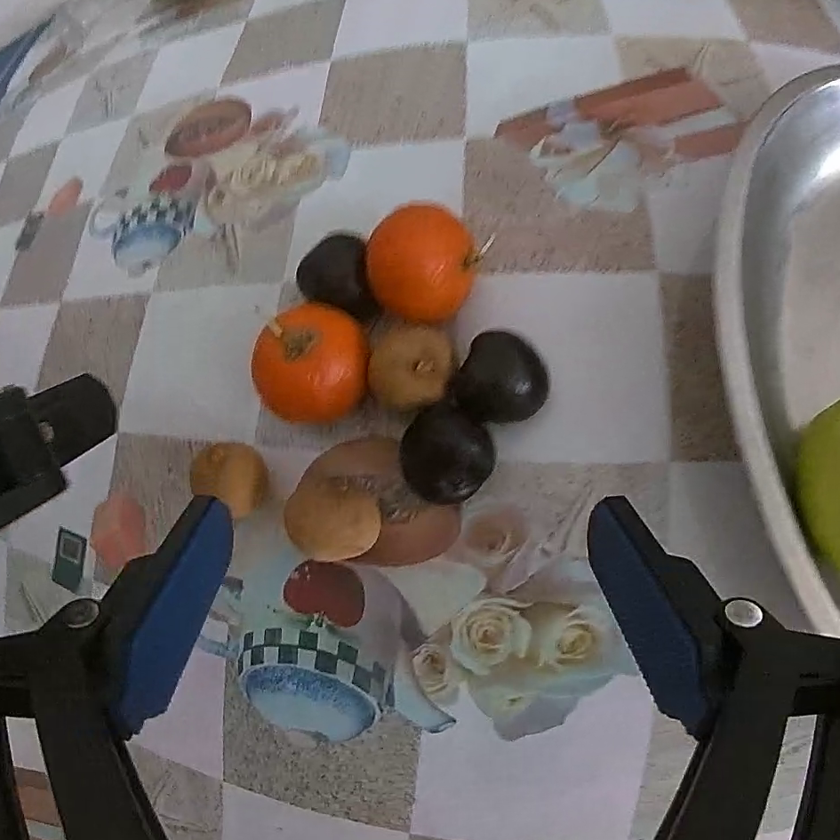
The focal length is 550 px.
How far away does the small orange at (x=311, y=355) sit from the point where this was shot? About 5.9in
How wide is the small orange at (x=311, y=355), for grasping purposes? About 1.3in
